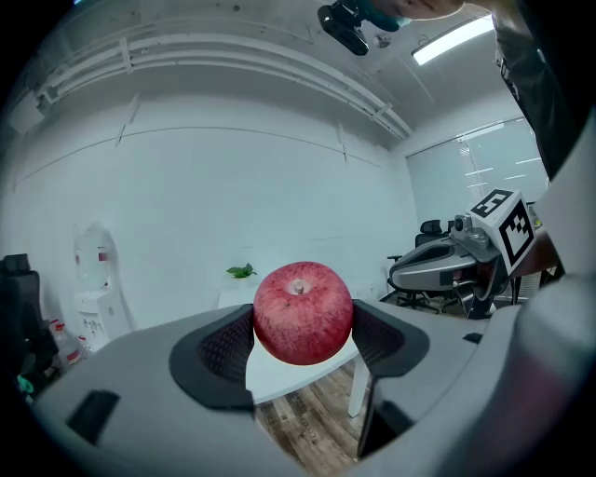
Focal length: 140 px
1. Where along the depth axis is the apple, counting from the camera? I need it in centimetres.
7.3 centimetres
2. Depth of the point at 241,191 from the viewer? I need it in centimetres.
104.1 centimetres
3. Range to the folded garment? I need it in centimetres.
I can't see the folded garment here.
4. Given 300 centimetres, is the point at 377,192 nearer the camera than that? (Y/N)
Y
